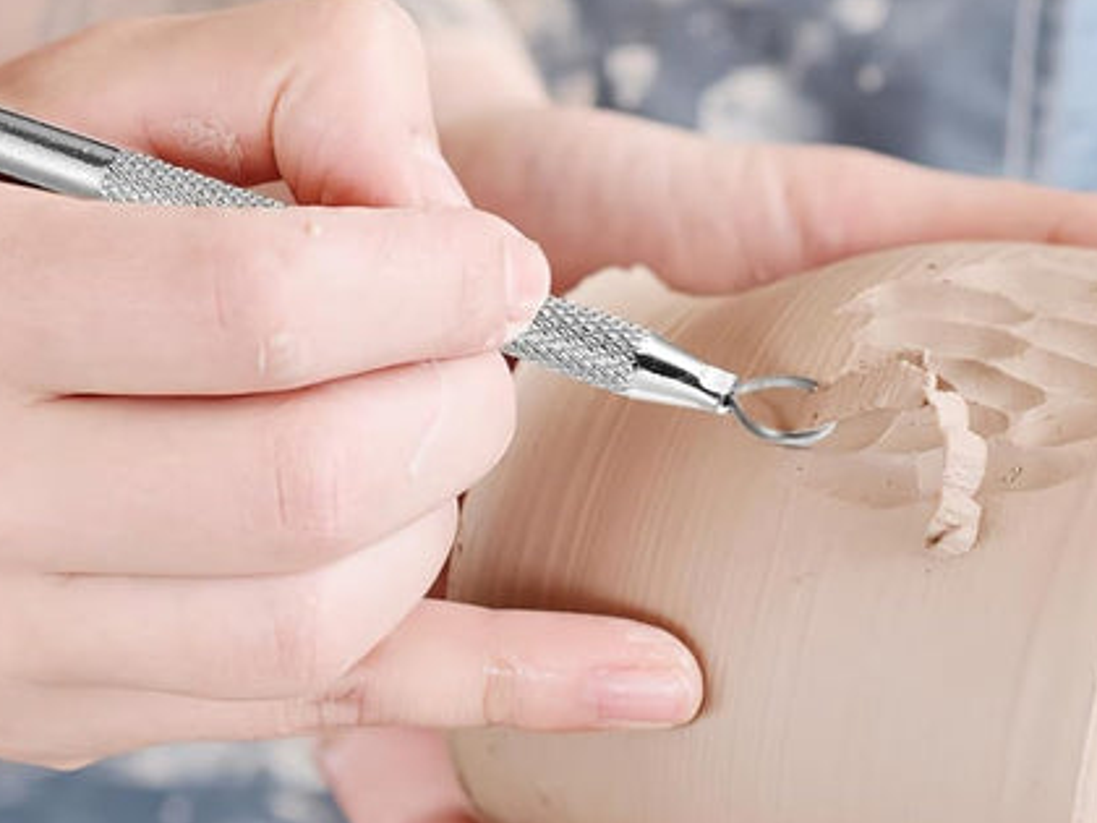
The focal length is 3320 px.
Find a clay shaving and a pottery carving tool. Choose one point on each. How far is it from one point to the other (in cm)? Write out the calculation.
Clay shaving: at (954, 437), depth ≈ 33.9 cm
Pottery carving tool: at (131, 178), depth ≈ 32.3 cm
Offset across the image ≈ 8.7 cm
Depth offset = 33.9 - 32.3 = 1.6 cm
Distance = sqrt(offset across the image^2 + depth offset^2) = sqrt(8.7^2 + 1.6^2) = 8.8 cm
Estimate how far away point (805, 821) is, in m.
0.348
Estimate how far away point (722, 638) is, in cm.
35.1
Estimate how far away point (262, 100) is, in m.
0.336
